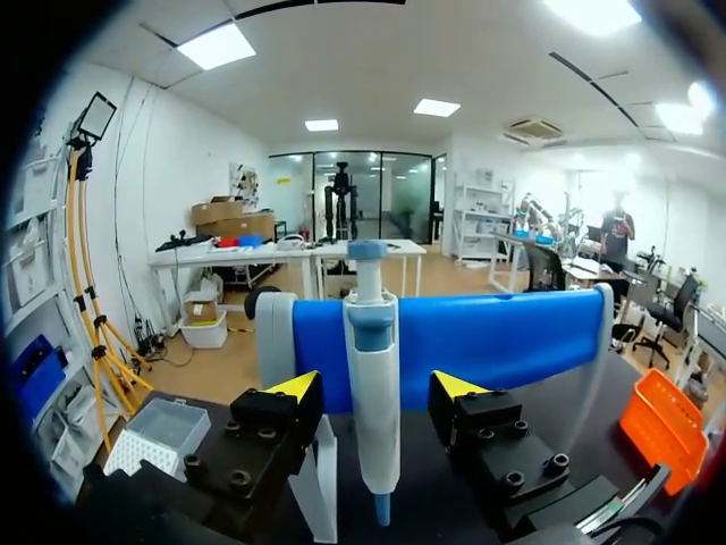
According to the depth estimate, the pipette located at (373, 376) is 0.10m from the camera.
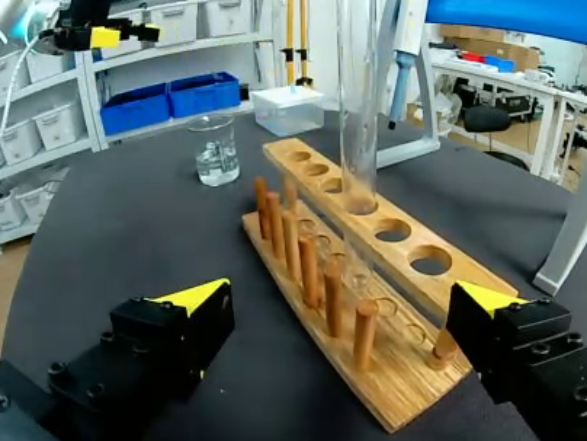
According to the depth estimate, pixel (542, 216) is 0.27m from the camera.
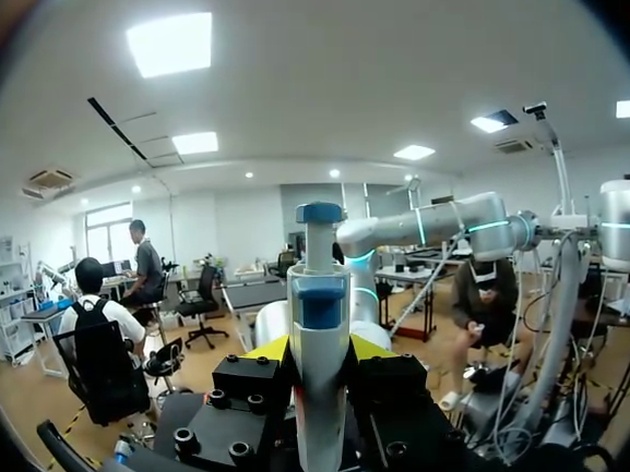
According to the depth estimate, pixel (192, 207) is 4.69m from the camera.
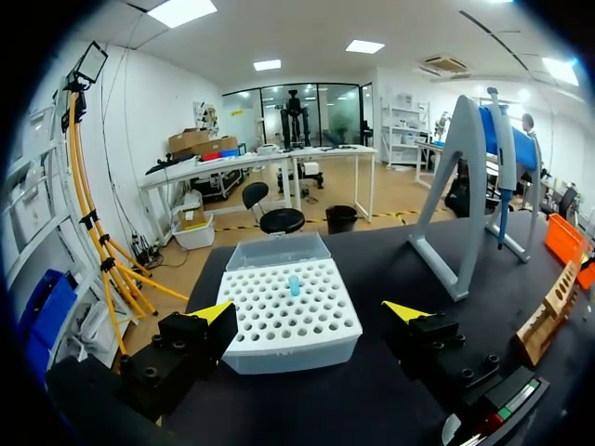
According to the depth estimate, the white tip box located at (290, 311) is 0.17m from the camera.
